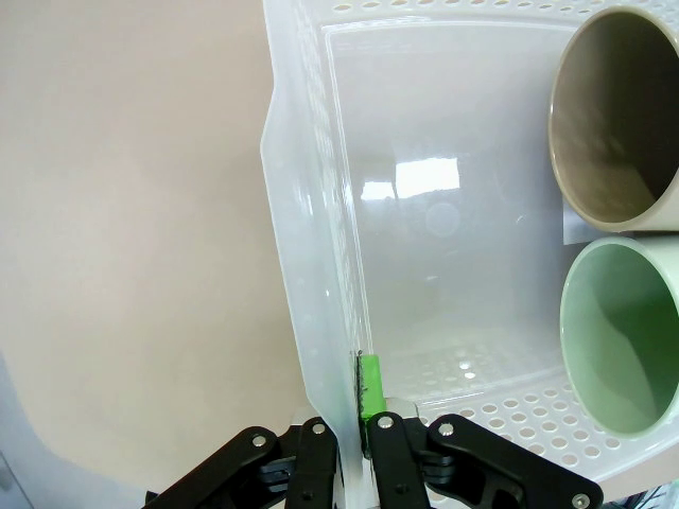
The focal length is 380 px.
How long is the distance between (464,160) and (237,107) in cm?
13.1

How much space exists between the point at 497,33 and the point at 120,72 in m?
0.24

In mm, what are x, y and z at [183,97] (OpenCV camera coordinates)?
(-96, -101, 209)

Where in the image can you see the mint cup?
(620, 338)

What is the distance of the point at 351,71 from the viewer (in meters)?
0.19

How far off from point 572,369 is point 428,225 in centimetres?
10.9

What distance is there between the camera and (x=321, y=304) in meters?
0.10

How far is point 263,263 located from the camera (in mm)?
225

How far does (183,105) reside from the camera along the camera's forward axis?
211mm

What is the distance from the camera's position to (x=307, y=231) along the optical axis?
0.10 meters

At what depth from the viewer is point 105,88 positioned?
21.7 centimetres

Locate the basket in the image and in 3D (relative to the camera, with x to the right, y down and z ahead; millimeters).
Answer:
[308,264], at (-8, 1, 97)

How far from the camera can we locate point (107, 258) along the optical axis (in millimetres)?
247

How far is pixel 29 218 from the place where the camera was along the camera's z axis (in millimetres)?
257

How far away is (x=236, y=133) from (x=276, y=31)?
0.13 m

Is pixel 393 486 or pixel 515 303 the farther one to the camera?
pixel 515 303

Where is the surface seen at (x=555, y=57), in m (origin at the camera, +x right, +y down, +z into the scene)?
(0.122, -0.114, 0.171)

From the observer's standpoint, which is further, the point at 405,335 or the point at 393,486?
the point at 405,335

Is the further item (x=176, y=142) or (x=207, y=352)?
(x=207, y=352)
